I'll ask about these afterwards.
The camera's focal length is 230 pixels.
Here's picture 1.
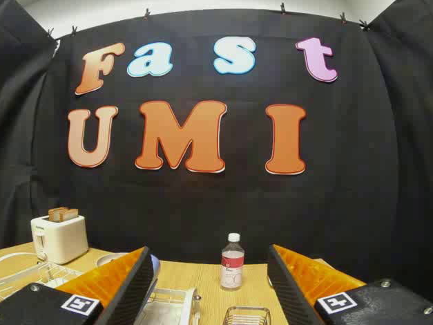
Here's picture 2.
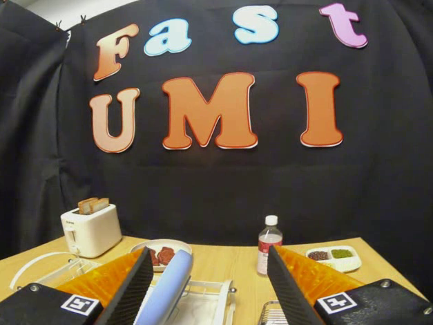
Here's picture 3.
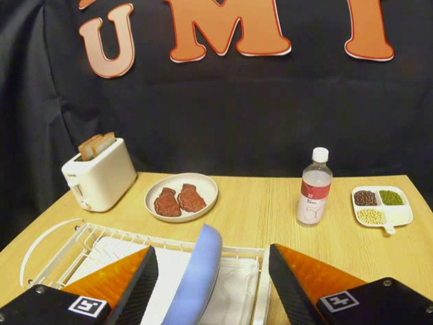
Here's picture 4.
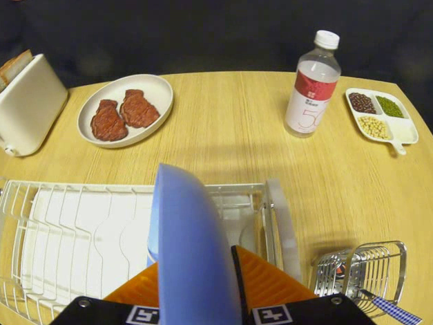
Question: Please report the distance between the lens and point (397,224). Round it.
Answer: I'd say 10 inches.

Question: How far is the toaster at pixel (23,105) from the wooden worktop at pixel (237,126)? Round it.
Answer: Best guess: 16 inches.

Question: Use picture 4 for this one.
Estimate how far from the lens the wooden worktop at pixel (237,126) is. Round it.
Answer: Roughly 15 inches.

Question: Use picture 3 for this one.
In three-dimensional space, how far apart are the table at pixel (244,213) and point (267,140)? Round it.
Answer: 11 inches

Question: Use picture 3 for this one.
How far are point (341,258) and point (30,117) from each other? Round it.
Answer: My estimate is 48 inches.

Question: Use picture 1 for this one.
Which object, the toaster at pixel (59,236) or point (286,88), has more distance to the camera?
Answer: It would be point (286,88).

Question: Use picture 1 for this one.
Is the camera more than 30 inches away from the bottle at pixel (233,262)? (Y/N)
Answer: N

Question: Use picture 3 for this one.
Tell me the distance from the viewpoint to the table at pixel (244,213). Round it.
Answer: 20 inches or so.

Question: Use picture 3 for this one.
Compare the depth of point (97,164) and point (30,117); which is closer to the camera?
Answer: The closer one is point (97,164).

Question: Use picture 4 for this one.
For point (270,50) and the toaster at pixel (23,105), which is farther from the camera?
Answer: I think point (270,50).

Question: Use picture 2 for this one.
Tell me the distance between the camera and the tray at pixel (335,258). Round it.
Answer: Close to 20 inches.

